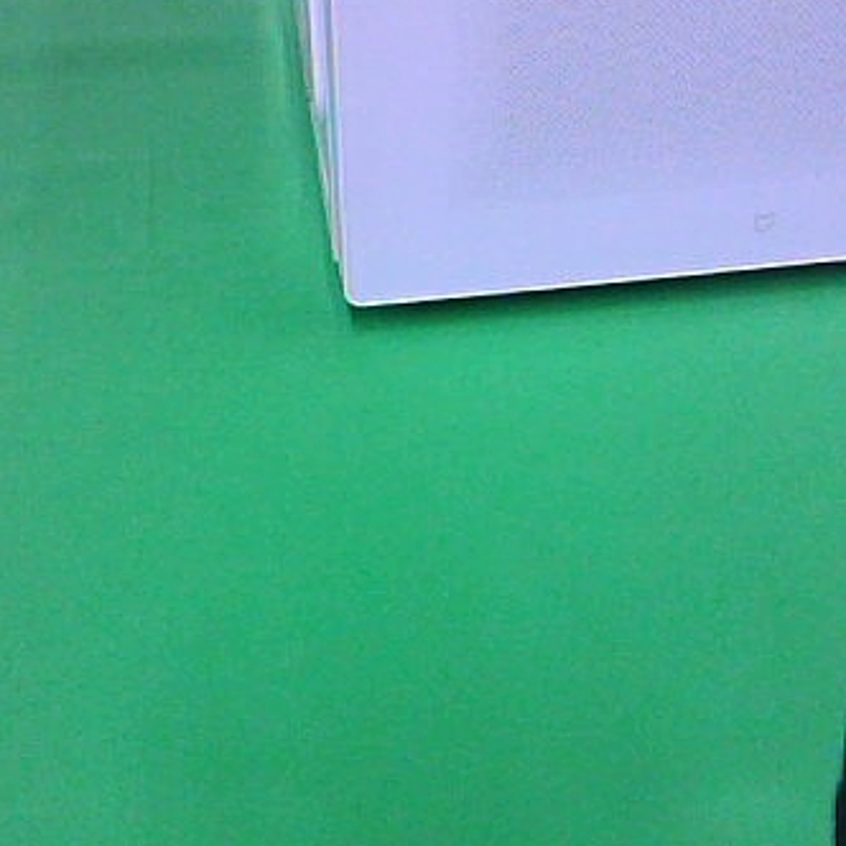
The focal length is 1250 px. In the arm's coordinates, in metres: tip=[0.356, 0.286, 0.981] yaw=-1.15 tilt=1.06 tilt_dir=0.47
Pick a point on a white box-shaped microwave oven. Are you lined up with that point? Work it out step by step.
White box-shaped microwave oven: at (577, 85)
Spot straight below the gripper: below the image
Gap right in the image ~ 0.078 m
Gap up in the image ~ 0.351 m
Image right, in the arm's axes = (cos(yaw), sin(yaw)) = (cos(-1.15), sin(-1.15)) = (0.408, -0.913)
Image up, in the arm's axes = (-sin(yaw), cos(yaw)) = (0.913, 0.408)
Move = gap right * image right + gap up * image up = 0.078 * (0.408, -0.913) + 0.351 * (0.913, 0.408) = (0.352, 0.072) m
Goal = tip + move = (0.356, 0.286) + (0.352, 0.072) = (0.708, 0.358) m
Length of the move = sqrt(0.352**2 + 0.072**2) = 0.359 m
Lined up (within 0.02 m)? 0.359 >= 0.02, so no
